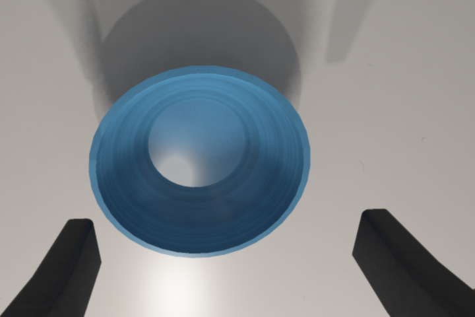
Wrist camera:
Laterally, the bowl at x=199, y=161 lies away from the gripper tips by 0.8 centimetres left.
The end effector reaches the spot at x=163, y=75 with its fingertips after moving 2.2 centimetres left, 4.8 centimetres up and 3.5 centimetres forward.
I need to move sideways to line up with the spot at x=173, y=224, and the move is 2.2 centimetres left.
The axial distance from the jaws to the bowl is 6.7 centimetres.
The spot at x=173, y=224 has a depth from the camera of 17.8 centimetres.
